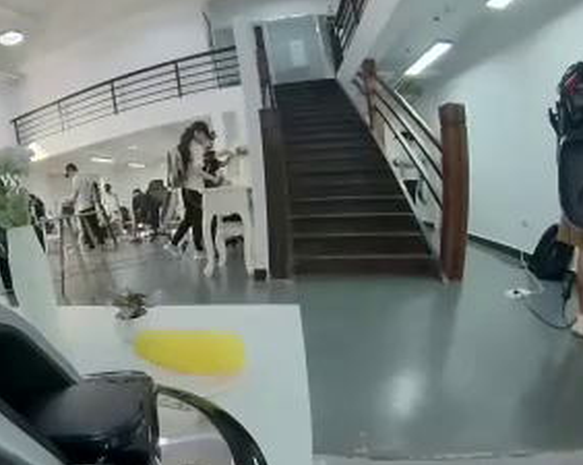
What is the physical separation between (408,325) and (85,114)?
23.443ft

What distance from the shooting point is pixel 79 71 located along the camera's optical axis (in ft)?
18.871

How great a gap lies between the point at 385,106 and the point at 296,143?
1162 mm

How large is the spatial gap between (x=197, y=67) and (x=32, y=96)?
12.488 feet

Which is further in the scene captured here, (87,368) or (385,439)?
(385,439)

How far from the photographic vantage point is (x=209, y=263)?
9.066 feet

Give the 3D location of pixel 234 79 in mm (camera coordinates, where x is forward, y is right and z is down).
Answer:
(6374, -941, -3102)

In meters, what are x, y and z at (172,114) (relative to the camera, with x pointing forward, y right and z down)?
(6.156, -2.206, -2.487)

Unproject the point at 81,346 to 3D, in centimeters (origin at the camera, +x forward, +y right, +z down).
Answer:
(39.8, -32.5, 17.5)

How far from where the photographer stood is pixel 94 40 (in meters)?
5.747

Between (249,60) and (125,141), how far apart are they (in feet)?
16.105

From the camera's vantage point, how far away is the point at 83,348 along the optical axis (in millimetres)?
393

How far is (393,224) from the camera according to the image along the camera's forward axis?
302.1 cm

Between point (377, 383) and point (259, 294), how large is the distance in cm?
120.0

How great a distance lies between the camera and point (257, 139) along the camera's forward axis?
2.444 metres

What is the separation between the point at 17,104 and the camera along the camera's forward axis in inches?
213.44

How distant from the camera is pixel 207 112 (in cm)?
620.6

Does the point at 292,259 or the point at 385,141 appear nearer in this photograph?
the point at 292,259

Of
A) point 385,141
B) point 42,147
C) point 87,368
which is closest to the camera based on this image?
point 87,368

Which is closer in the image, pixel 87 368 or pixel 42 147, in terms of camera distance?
pixel 87 368

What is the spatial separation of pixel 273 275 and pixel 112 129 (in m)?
5.564

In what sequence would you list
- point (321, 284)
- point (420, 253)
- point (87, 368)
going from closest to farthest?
point (87, 368) → point (321, 284) → point (420, 253)

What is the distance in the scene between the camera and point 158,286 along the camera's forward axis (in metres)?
2.584
